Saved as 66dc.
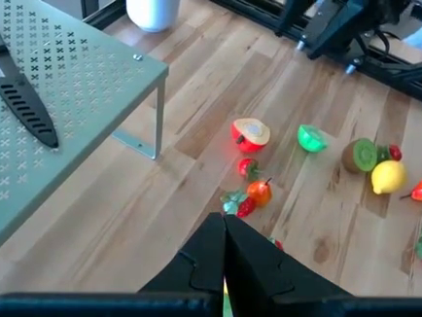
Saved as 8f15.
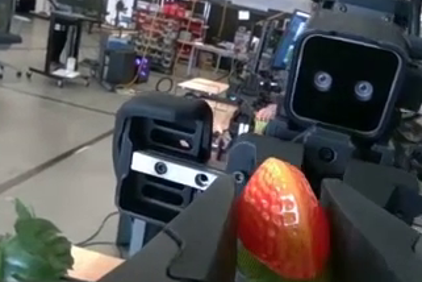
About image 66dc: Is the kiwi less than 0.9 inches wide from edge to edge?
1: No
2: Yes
1: No
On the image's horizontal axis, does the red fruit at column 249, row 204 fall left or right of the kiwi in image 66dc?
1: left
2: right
1: left
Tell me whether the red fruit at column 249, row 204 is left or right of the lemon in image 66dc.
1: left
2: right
1: left
